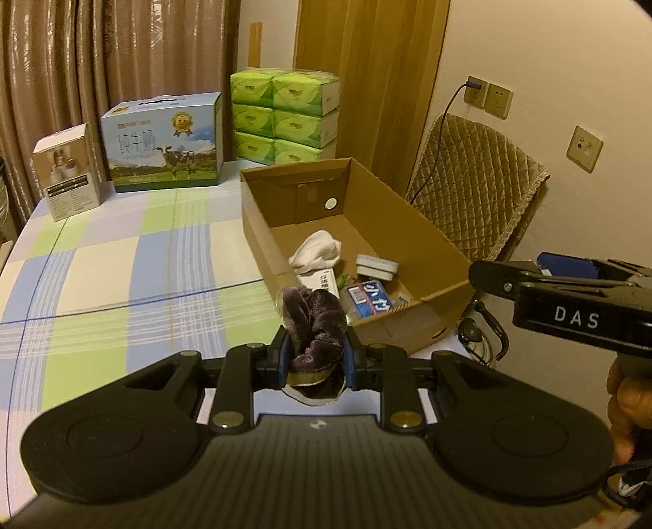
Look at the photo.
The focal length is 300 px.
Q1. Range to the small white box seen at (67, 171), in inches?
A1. 18.6 in

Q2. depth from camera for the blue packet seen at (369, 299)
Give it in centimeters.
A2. 38.0 cm

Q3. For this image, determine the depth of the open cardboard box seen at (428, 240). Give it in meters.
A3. 0.410 m

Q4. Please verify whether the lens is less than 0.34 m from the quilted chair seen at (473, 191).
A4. Nope

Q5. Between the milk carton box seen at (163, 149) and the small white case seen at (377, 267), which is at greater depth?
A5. The milk carton box

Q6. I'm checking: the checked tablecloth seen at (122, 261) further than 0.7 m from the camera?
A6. Nope

